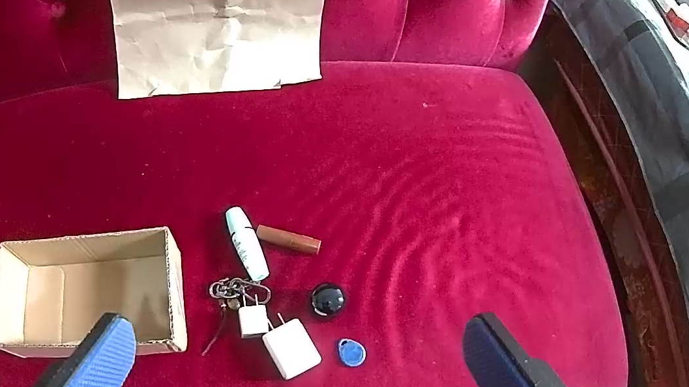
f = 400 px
What does the larger white charger measure across, in millimeters? Roughly is fine. 45 millimeters.
Estimate, in the real 3D scene, the distance from the white-mint tube at (247, 243) to the dark round cap at (328, 300). [millimeters] Roughly is fine. 108 millimeters.
checking depth order, the white-mint tube or the red sofa seat nearer the camera? The white-mint tube.
Does the crumpled beige paper or the larger white charger sit farther from the camera? The crumpled beige paper.
